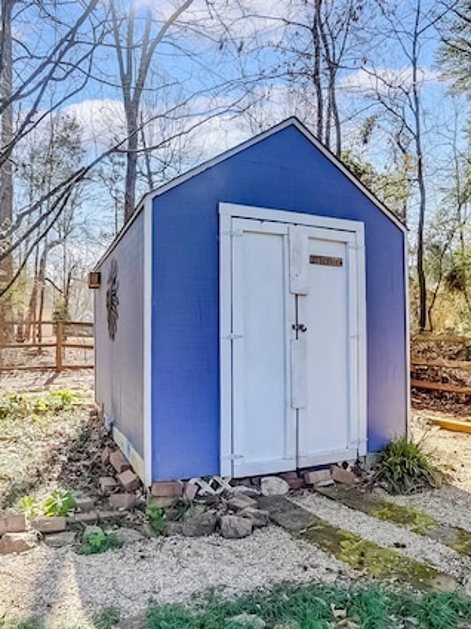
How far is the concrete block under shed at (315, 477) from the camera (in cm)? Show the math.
Edge pixels: (302, 477), (331, 474)
Physical size ≈ 24.3 cm
Size in pixels = √((331 − 302)² + (477 − 474)²) = 29 px
Focal length ≈ 500 px
Depth = focal length × physical size / size in pixels = 500 × 24.3 / 29 = 419.0 cm
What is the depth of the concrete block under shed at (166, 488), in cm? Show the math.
Edge pixels: (150, 488), (183, 488)
Physical size ≈ 24.1 cm
Size in pixels = 183 − 150 = 33 px
Depth = focal length × physical size / size in pixels = 500 × 24.1 / 33 = 365.2 cm
